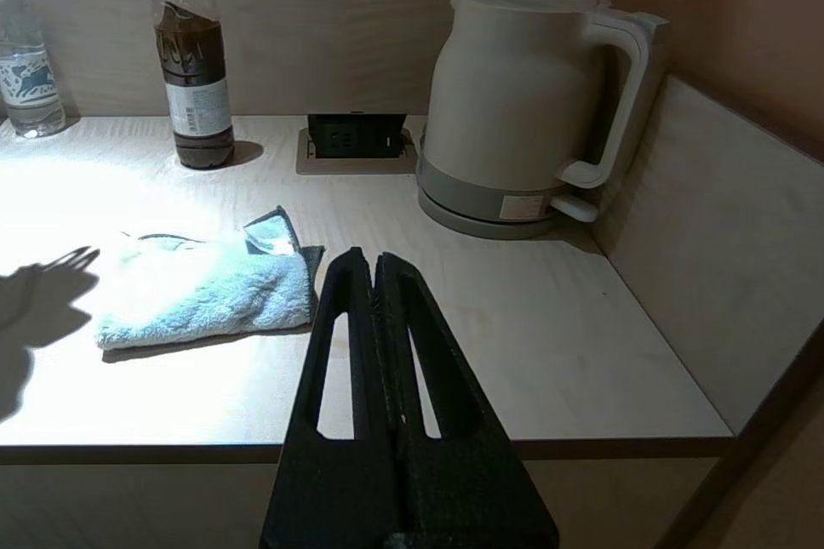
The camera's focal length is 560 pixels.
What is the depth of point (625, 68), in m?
0.400
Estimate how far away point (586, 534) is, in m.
0.391
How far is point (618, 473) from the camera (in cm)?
34.7
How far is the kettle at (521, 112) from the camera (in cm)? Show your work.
Actual size ≈ 16.9 cm
Endpoints: (431, 95), (639, 134)
Apparent size = √((639 − 431)² + (134 − 95)²) = 212 px
Distance = focal length × actual size / apparent size = 560 × 16.9 / 212 = 44.6 cm
